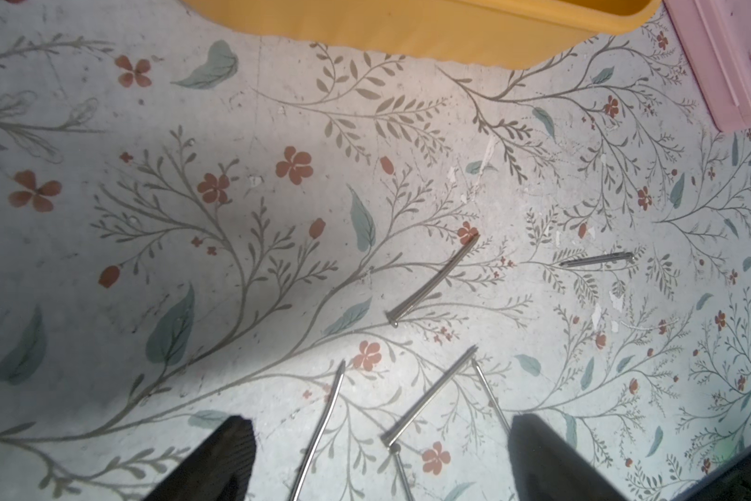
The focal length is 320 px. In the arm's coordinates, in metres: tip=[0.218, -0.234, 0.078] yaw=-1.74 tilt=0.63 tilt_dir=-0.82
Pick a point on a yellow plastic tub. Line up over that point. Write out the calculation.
Yellow plastic tub: at (439, 14)
Spot straight below the gripper: (325, 365)
Gap right in the image: about 0.036 m
Gap up in the image: about 0.140 m
Image right, in the arm's axes = (cos(yaw), sin(yaw)) = (cos(-1.74), sin(-1.74)) = (-0.168, -0.986)
Image up, in the arm's axes = (-sin(yaw), cos(yaw)) = (0.986, -0.168)
Move = gap right * image right + gap up * image up = 0.036 * (-0.168, -0.986) + 0.140 * (0.986, -0.168) = (0.132, -0.059) m
Target = tip + move = (0.218, -0.234) + (0.132, -0.059) = (0.350, -0.293) m
Distance to move = sqrt(0.132^2 + (-0.059)^2) = 0.145 m
Already lined up (within 0.02 m)? 0.145 >= 0.02, so no
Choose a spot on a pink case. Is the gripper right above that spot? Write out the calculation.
Pink case: at (717, 3)
Spot straight below the gripper: (325, 365)
Gap right in the image: about 0.296 m
Gap up in the image: about 0.229 m
Image right, in the arm's axes = (cos(yaw), sin(yaw)) = (cos(-1.74), sin(-1.74)) = (-0.168, -0.986)
Image up, in the arm's axes = (-sin(yaw), cos(yaw)) = (0.986, -0.168)
Move = gap right * image right + gap up * image up = 0.296 * (-0.168, -0.986) + 0.229 * (0.986, -0.168) = (0.176, -0.330) m
Target = tip + move = (0.218, -0.234) + (0.176, -0.330) = (0.394, -0.564) m
Distance to move = sqrt(0.176^2 + (-0.330)^2) = 0.374 m
Lined up (within 0.02 m)? 0.374 >= 0.02, so no
